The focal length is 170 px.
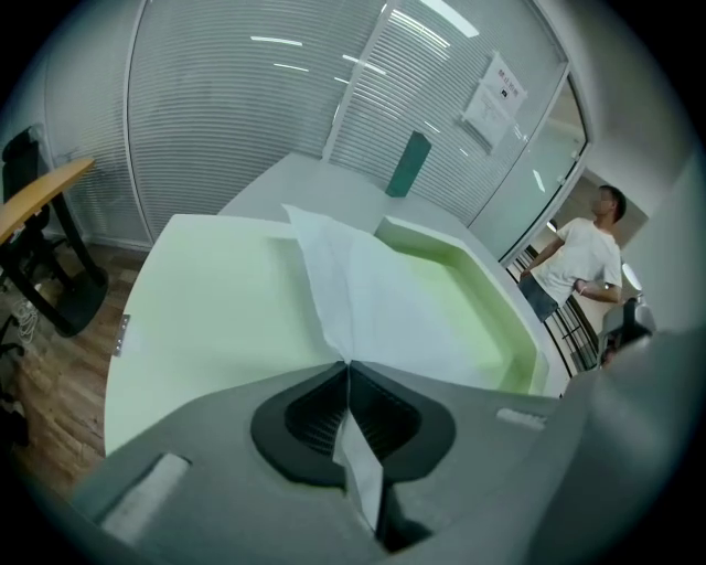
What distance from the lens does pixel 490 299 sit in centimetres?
25.6

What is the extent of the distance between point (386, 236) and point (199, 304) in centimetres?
27.1

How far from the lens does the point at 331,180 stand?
49.7cm

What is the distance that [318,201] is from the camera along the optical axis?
0.349 metres

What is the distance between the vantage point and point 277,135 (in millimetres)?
564

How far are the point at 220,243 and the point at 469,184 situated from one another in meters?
1.269

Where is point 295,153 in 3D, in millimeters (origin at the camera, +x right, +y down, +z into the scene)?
(-259, -584, 638)

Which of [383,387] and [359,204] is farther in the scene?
[359,204]

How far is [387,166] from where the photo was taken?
738mm

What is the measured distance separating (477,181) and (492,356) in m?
1.162

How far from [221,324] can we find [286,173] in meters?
0.460

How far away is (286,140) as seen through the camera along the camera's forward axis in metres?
0.590

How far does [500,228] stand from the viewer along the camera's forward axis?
46.60 inches

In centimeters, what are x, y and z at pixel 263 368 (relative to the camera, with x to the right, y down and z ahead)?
(-6.8, 6.7, 11.0)

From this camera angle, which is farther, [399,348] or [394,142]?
[394,142]

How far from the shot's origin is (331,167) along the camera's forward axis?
63.3 centimetres

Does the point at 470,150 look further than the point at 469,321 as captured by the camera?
Yes

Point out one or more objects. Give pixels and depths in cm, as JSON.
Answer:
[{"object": "open pale-green folder", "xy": [210, 297], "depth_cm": 12.5}]
